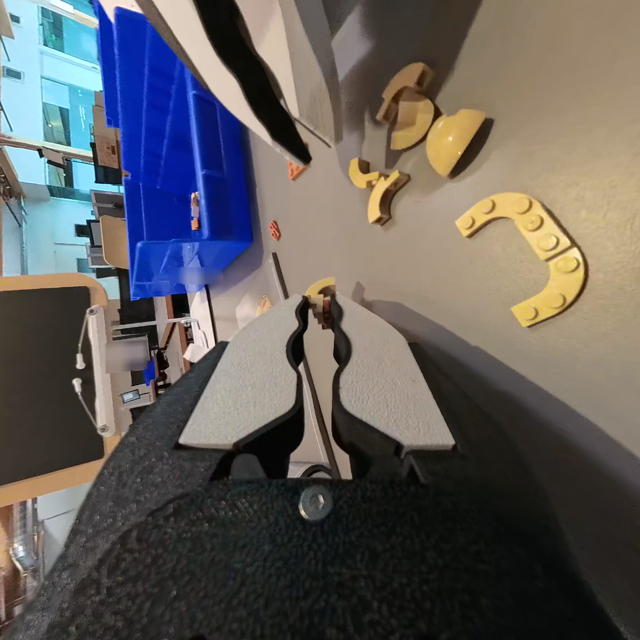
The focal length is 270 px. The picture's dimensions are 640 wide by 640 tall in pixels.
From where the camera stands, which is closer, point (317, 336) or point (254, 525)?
point (254, 525)

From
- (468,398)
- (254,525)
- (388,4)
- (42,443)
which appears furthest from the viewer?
(42,443)

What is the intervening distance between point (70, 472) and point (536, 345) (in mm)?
602

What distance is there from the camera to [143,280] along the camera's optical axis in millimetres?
332

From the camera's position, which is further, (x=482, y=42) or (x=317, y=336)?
(x=317, y=336)

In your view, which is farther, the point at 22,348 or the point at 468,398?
the point at 22,348

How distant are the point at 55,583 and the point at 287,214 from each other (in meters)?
0.222

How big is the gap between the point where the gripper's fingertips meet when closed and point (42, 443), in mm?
531

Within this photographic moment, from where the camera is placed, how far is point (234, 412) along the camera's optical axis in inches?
2.74

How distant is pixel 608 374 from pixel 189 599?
11.5cm

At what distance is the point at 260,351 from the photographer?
90mm

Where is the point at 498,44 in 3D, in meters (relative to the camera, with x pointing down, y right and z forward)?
(-0.097, 0.063, 0.095)

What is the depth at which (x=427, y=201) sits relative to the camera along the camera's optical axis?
12.2 centimetres

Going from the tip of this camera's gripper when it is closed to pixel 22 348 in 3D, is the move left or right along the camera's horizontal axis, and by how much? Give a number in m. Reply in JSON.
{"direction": "left", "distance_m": 0.458}

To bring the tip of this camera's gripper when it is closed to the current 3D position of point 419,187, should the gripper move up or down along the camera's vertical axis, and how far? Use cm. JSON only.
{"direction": "up", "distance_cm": 5.1}

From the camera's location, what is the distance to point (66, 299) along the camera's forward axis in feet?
1.458

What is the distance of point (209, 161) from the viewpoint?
0.814 ft

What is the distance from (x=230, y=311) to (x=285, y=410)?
1.054ft

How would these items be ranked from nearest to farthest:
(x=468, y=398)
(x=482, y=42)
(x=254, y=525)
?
(x=254, y=525) → (x=468, y=398) → (x=482, y=42)

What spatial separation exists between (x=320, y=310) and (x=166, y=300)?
1.728 meters

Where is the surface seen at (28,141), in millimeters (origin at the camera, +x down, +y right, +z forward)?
(-3185, -5186, 4783)

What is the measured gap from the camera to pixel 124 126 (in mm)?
347

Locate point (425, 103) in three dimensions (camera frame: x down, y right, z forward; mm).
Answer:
(-91, 44, 113)

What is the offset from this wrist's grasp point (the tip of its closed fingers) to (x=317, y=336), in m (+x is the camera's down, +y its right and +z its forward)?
(0.023, -0.001, 0.059)

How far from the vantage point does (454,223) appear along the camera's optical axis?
11.3cm

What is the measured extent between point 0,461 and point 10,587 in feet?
22.910

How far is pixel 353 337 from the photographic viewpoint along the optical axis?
0.096m
